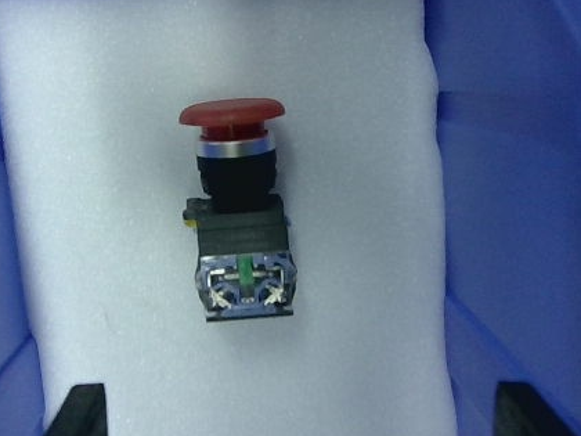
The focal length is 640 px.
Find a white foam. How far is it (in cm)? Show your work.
Pixel: (328, 399)
Edges: (23, 256), (442, 226)
Apparent size = √((442 − 23)² + (256 − 226)²) = 420 px
Actual size ≈ 17.4 cm
Distance from the camera = focal length × actual size / apparent size = 640 × 17.4 / 420 = 26.5 cm
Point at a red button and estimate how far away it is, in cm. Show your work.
Pixel: (230, 118)
Edges: (182, 123), (279, 115)
Apparent size = √((279 − 182)² + (123 − 115)²) = 97 px
Actual size ≈ 3.5 cm
Distance from the camera = focal length × actual size / apparent size = 640 × 3.5 / 97 = 23.1 cm
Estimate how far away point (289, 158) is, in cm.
26.1
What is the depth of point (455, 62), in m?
0.23
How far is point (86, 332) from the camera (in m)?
0.27
